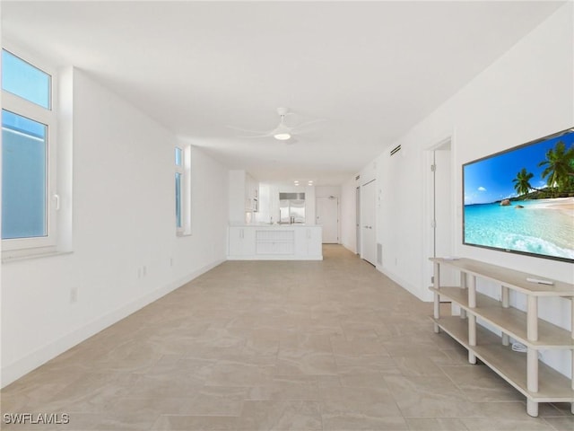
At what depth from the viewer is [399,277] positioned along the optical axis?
542 cm

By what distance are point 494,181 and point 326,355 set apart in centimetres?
194

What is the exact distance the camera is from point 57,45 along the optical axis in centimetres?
248

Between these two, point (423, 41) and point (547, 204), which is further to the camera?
point (423, 41)

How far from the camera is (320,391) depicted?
6.82ft

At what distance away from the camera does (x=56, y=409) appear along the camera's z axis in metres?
1.88

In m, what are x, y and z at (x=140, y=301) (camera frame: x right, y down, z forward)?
(-1.84, 1.08, 3.99)

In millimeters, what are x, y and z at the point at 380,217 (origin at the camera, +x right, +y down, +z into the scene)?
(2009, 48, 6805)

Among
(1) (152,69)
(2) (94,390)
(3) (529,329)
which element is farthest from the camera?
(1) (152,69)

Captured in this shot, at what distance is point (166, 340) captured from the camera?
2.95 meters

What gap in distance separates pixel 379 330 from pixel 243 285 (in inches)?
111

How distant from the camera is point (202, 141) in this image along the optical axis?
18.5 ft

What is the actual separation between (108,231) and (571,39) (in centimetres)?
409

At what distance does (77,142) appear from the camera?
2.92 metres

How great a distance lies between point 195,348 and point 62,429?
1.14 m

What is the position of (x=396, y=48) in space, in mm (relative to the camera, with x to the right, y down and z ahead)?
(863, -1306, 2492)

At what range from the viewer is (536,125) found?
2.17m

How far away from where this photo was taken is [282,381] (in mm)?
2211

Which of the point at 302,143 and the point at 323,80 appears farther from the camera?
the point at 302,143

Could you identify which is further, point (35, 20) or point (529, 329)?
point (35, 20)

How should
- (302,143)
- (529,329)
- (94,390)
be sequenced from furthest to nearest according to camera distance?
(302,143) > (94,390) > (529,329)

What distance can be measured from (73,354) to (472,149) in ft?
13.0

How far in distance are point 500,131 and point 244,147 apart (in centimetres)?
439
